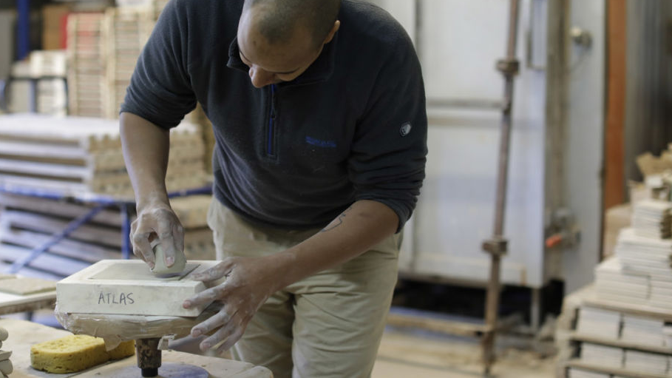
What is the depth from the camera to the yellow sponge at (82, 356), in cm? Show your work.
Edges: (30, 353), (134, 353)
True size across the view: about 28.4 cm
Size in the image = 134 - 30 = 104 px
Focal length: about 870 px
Depth = focal length * true size / size in the image = 870 * 28.4 / 104 = 237.6 cm
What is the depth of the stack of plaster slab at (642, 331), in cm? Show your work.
Edges: (621, 329), (664, 336)
True size across the view: about 21.2 cm
Size in the image = sqrt((664 - 621)^2 + (336 - 329)^2) = 44 px
Depth = focal length * true size / size in the image = 870 * 21.2 / 44 = 419.2 cm
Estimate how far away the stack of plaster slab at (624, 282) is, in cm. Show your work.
Edges: (593, 282), (650, 282)
True size across the view: about 27.8 cm
Size in the image = 650 - 593 = 57 px
Depth = focal length * true size / size in the image = 870 * 27.8 / 57 = 424.3 cm
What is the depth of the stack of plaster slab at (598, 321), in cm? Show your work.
Edges: (577, 320), (620, 327)
True size across the view: about 21.8 cm
Size in the image = sqrt((620 - 577)^2 + (327 - 320)^2) = 44 px
Depth = focal length * true size / size in the image = 870 * 21.8 / 44 = 431.0 cm
